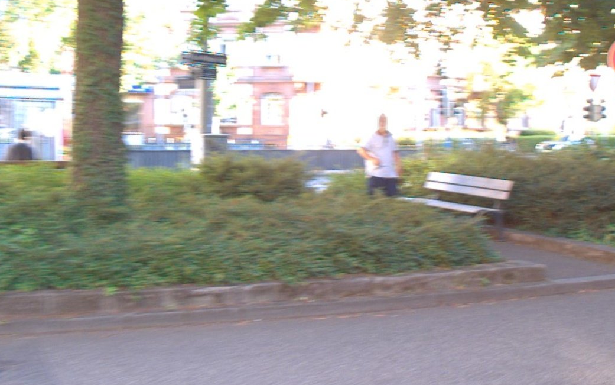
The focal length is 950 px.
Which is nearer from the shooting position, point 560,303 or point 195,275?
point 195,275

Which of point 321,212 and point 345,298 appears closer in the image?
point 345,298

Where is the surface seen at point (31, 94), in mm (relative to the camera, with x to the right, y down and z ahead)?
(-7851, -2645, 26728)

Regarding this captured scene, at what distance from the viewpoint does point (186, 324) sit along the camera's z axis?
801cm

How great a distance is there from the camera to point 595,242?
11.6 meters

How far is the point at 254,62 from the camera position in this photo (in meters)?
63.1

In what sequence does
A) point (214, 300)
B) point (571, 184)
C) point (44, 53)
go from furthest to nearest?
point (44, 53)
point (571, 184)
point (214, 300)

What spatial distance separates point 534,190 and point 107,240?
725 cm

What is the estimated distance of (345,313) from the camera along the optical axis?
8612 mm

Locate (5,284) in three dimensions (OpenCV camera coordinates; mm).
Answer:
(-2504, 724, 7854)

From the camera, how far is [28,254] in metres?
8.21

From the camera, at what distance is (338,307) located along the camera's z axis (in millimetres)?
8707

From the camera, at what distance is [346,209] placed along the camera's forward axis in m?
10.4

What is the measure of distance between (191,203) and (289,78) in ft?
170

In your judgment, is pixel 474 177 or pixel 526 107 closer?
pixel 474 177

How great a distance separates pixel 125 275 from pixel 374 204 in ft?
12.9

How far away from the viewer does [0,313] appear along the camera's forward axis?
301 inches

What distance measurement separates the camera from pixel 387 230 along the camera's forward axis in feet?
32.0

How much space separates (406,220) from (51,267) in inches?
157

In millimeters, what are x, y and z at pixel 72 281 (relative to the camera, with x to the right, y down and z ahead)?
(-2007, 723, 8121)

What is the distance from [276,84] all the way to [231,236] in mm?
53648

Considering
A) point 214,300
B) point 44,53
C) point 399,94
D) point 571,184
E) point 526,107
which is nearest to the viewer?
point 214,300

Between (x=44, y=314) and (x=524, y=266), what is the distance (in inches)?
194
